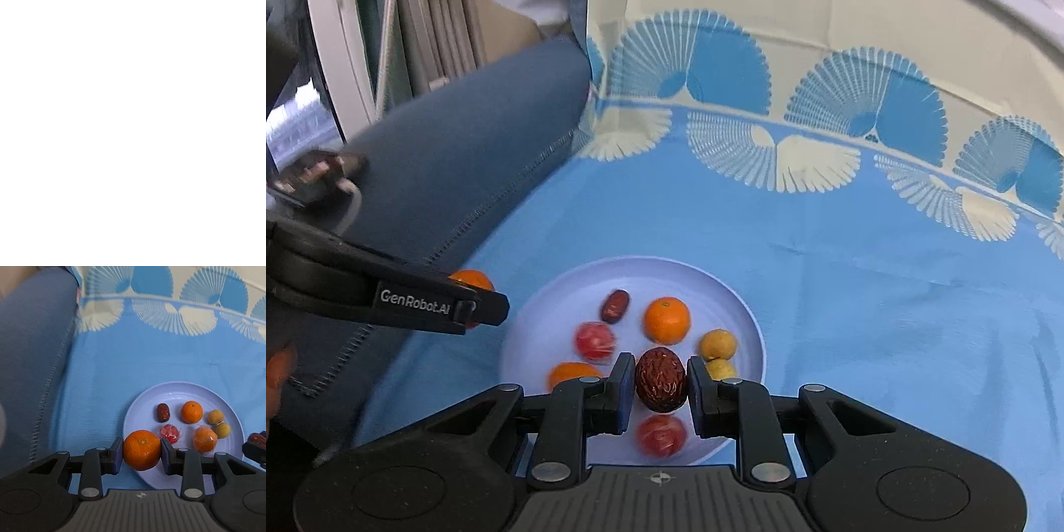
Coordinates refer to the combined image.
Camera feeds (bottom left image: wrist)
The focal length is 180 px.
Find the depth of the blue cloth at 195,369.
36.9 centimeters
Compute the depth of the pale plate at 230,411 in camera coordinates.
27.7 centimeters
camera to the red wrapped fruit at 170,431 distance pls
24.8 centimeters
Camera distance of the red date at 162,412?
28.0 centimeters
